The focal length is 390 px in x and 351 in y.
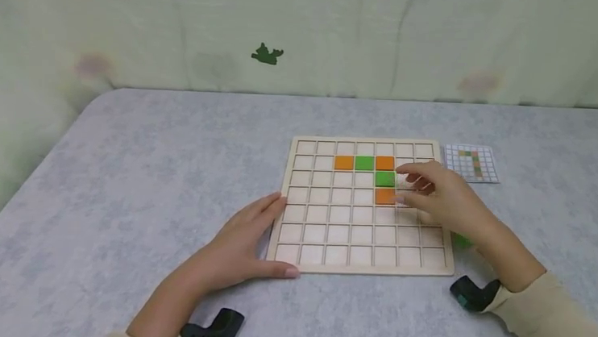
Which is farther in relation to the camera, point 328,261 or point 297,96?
point 297,96

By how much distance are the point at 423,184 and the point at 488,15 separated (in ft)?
0.905

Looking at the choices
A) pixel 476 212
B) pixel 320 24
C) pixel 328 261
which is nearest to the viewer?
pixel 476 212

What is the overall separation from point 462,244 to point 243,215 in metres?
0.269

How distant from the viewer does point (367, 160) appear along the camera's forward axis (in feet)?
1.828

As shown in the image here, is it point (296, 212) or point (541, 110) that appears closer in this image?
point (296, 212)

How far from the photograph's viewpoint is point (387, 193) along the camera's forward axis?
1.717 feet

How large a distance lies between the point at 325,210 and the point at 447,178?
0.168 meters

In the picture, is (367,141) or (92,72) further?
(92,72)

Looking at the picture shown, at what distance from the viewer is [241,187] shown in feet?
1.848

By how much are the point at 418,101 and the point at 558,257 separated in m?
0.332

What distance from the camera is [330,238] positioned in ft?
1.637

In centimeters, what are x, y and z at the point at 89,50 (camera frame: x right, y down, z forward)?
(-31.2, -20.1, 64.1)

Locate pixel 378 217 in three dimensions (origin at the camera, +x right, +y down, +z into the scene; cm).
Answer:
(10.2, 7.1, 50.8)

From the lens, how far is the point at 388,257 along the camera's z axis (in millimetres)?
475

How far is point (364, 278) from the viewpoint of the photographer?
0.464 meters

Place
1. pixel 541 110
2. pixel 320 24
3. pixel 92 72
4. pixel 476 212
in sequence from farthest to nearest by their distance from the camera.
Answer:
1. pixel 92 72
2. pixel 541 110
3. pixel 320 24
4. pixel 476 212

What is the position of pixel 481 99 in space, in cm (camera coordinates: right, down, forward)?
(30.7, -12.7, 60.7)

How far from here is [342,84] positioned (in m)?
0.627

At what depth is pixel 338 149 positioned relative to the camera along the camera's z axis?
57.8 centimetres

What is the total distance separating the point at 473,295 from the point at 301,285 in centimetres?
19.3

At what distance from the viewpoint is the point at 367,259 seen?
47.6 cm

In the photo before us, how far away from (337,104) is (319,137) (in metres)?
0.085
